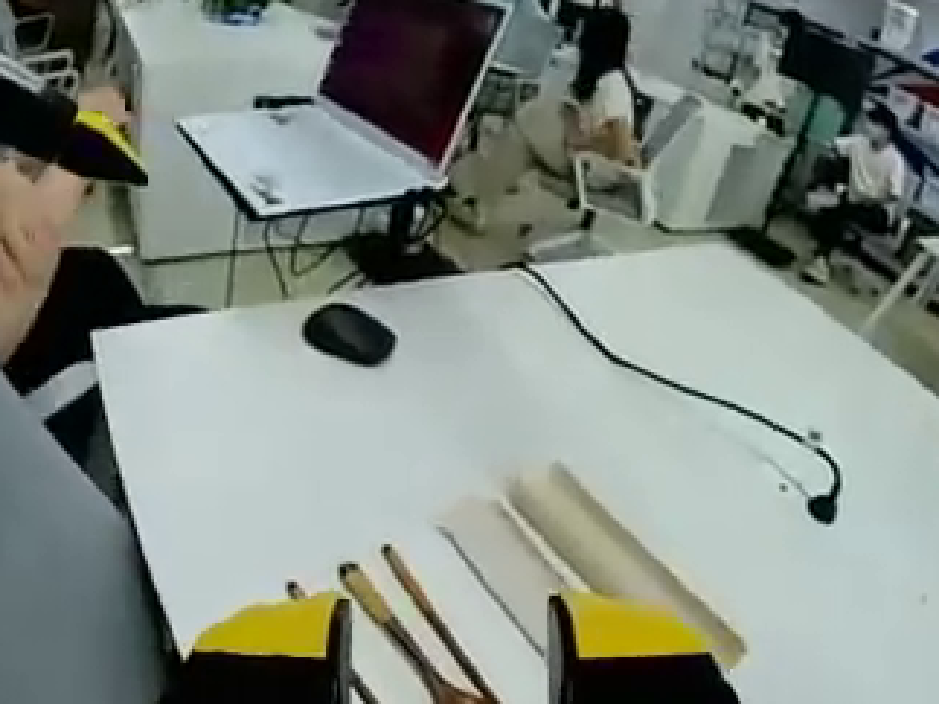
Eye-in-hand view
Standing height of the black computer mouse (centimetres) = 2
